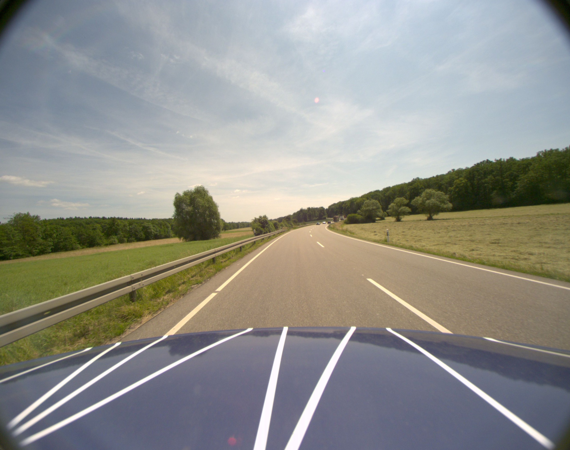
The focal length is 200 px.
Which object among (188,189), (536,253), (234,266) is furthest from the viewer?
(188,189)

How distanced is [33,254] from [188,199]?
7055 centimetres

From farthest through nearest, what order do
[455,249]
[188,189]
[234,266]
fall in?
[188,189], [455,249], [234,266]

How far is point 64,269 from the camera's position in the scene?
17.6m

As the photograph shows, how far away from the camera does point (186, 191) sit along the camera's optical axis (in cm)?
5655

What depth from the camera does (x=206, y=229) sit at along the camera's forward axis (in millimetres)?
55426

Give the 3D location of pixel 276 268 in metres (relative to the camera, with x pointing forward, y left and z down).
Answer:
(7.75, 0.36, 1.58)

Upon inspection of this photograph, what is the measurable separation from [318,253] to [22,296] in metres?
14.4

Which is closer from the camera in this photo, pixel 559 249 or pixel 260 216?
pixel 559 249

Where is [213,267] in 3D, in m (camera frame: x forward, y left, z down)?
(7.57, 2.75, 1.51)

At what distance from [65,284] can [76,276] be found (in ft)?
10.5

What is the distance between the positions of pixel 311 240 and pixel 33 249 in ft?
351

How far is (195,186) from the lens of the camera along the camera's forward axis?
179 feet

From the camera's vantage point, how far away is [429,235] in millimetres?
30006

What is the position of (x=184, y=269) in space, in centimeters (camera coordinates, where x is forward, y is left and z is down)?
(554, 280, 118)

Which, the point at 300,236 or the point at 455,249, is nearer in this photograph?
the point at 455,249

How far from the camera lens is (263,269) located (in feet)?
24.9

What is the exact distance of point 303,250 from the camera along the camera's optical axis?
42.0ft

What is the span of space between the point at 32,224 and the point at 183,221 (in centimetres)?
7097

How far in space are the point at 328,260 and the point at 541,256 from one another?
13800mm

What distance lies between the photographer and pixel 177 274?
16.8ft

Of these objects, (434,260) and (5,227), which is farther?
(5,227)

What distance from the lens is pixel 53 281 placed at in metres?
12.1
